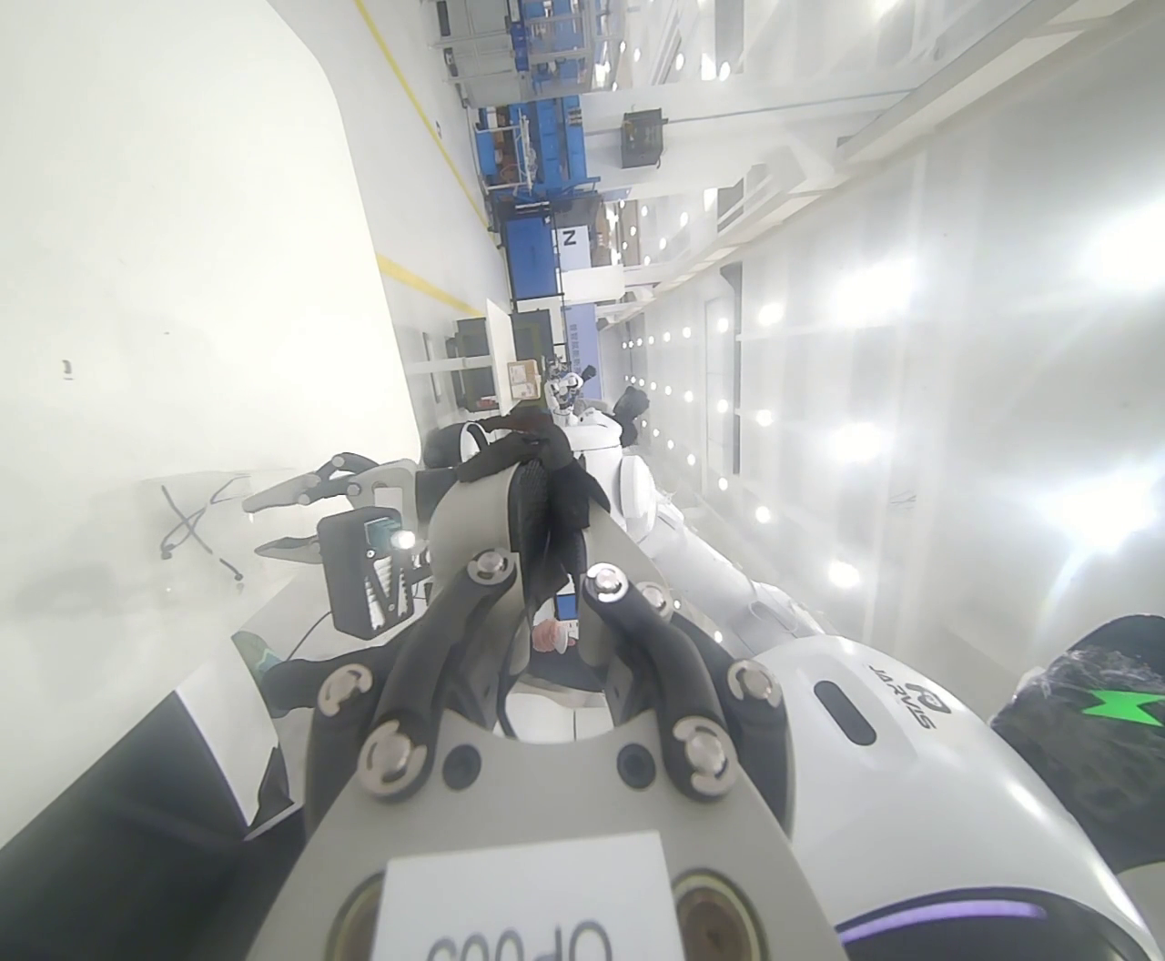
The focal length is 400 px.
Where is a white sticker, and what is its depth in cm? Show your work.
Location: (592, 899)
Opposite edges: (382, 896), (672, 896)
Span in pixels = 672 - 382 = 290 px
Physical span ~ 3.5 cm
Distance = focal length * physical span / span in pixels = 400 * 3.5 / 290 = 4.8 cm
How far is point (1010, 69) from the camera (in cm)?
303.6
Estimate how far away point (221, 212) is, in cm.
36.4
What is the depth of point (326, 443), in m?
0.480
